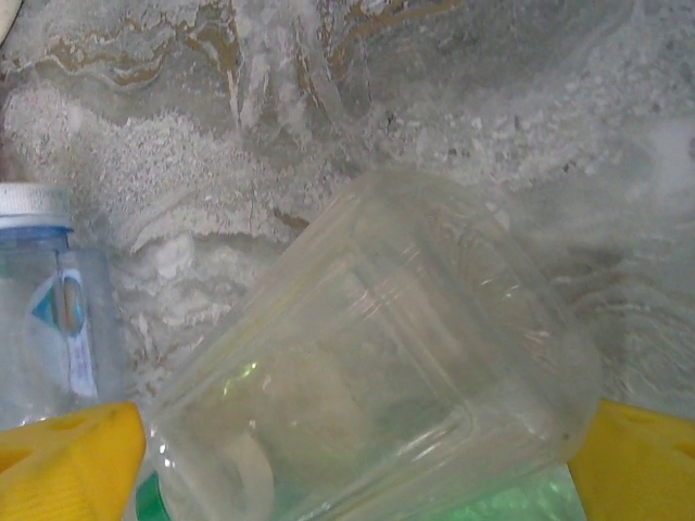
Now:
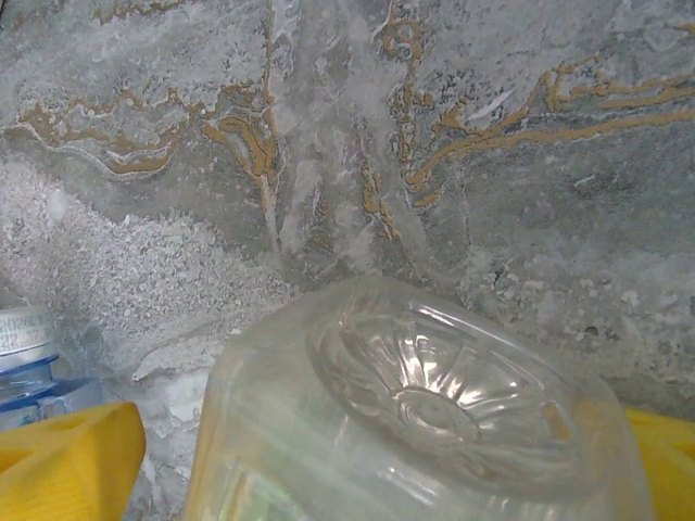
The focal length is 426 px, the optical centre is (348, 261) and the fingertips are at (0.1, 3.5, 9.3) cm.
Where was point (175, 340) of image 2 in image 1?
[163, 213]
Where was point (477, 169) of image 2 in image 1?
[375, 44]
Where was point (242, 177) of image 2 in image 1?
[213, 74]
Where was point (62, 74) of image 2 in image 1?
[80, 11]
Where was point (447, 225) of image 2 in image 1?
[355, 88]
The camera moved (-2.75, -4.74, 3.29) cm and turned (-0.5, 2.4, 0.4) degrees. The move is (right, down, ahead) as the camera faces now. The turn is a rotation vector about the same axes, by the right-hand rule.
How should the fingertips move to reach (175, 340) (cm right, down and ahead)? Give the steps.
Same point in image 1: (163, 213)
Lens distortion: small
Corrected for the turn = (163, 213) rotated by (0.5, -2.4, -0.4) degrees = (141, 210)
Parallax in y = 210 - 340 = -130 px
Pixels from centre = 210 - 261 = -51 px
Depth = (focal length * move down - pixels from centre * move ahead) / parallax = (426 * (-4.74) - (-51) * 3.29) / (-130) = (-2019.24 - (-167.79)) / (-130) = -1851.45 / (-130) = 14.2 cm
Right of the camera = (x - centre x) * depth / focal length = (175 - 348) * 14.2 / 426 = -5.8 cm
Down from the camera = (y - centre y) * depth / focal length = (340 - 261) * 14.2 / 426 = 2.6 cm
From the fingertips = (right, down, depth) - fingertips = (-5.8, 2.6, 14.2) - (0.1, 3.5, 9.3) = (-5.9, -0.9, 4.9) cm
Between the fingers? no
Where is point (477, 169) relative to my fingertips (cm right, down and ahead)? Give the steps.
Same point in image 1: (375, 44)
Lens distortion: small
Corrected for the turn = (375, 44) rotated by (0.5, -2.4, -0.4) degrees = (356, 40)
Parallax in y = 40 - 169 = -129 px
Pixels from centre = 40 - 261 = -221 px
Depth = (focal length * move down - pixels from centre * move ahead) / parallax = (426 * (-4.74) - (-221) * 3.29) / (-129) = (-2019.24 - (-727.09)) / (-129) = -1292.15 / (-129) = 10.0 cm
Right of the camera = (x - centre x) * depth / focal length = (477 - 348) * 10.0 / 426 = 3.0 cm
Down from the camera = (y - centre y) * depth / focal length = (169 - 261) * 10.0 / 426 = -2.2 cm
From the fingertips = (right, down, depth) - fingertips = (3.0, -2.2, 10.0) - (0.1, 3.5, 9.3) = (2.9, -5.7, 0.7) cm
Between the fingers? no
